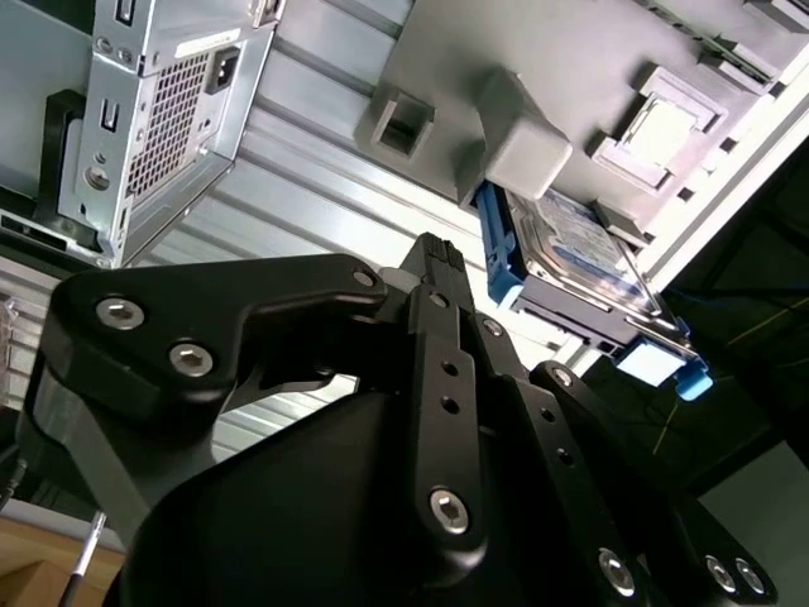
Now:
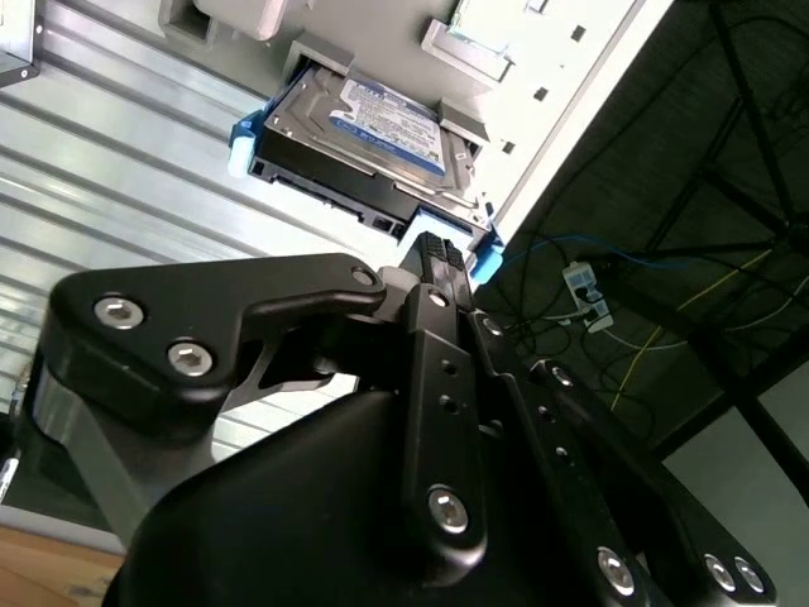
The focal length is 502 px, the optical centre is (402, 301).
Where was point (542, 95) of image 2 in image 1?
[688, 195]
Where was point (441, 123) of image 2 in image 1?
[608, 228]
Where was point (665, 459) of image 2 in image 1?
[704, 494]
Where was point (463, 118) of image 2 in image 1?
[618, 218]
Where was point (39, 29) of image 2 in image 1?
[244, 133]
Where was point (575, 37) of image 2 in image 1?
[726, 148]
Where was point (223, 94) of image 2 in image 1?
[395, 187]
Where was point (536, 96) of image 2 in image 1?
[680, 195]
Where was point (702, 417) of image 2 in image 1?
[745, 452]
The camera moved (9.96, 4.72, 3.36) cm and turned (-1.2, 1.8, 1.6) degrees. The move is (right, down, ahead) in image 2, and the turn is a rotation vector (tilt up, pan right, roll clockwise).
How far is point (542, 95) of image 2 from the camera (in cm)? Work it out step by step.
In image 1: (688, 195)
Lens distortion: small
With the camera's turn undone = (688, 195) rotated by (1.2, -1.8, -1.6) degrees = (666, 178)
Disparity in x = 666 - 542 = 124 px
Pixels from centre = 666 - 402 = 264 px
Depth = (focal length * move right - pixels from centre * move ahead) / disparity = (502 * 9.96 - 264 * 3.36) / 124 = (4999.92 - 887.04) / 124 = 4112.88 / 124 = 33.2 cm
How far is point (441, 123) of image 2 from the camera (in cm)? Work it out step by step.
In image 1: (608, 228)
Lens distortion: small
With the camera's turn undone = (608, 228) rotated by (1.2, -1.8, -1.6) degrees = (588, 213)
Disparity in x = 588 - 441 = 147 px
Pixels from centre = 588 - 402 = 186 px
Depth = (focal length * move right - pixels from centre * move ahead) / disparity = (502 * 9.96 - 186 * 3.36) / 147 = (4999.92 - 624.96) / 147 = 4374.96 / 147 = 29.8 cm
